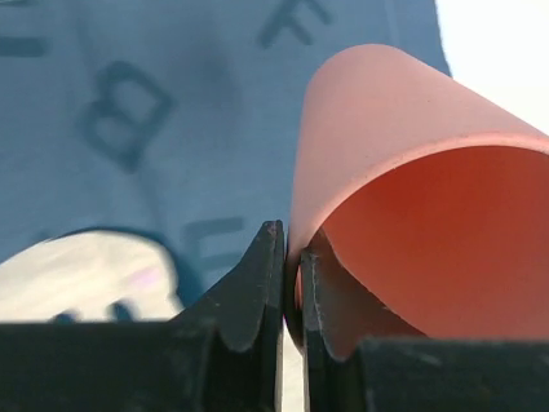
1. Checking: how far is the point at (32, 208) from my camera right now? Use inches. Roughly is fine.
Somewhere near 11 inches.
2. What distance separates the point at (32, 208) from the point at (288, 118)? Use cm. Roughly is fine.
roughly 16 centimeters
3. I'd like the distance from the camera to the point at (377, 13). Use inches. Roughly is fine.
Maybe 14 inches.
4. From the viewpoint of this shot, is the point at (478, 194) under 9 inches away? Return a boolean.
true
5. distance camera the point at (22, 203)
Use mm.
Approximately 269 millimeters.
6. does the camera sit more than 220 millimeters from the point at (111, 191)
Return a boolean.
true
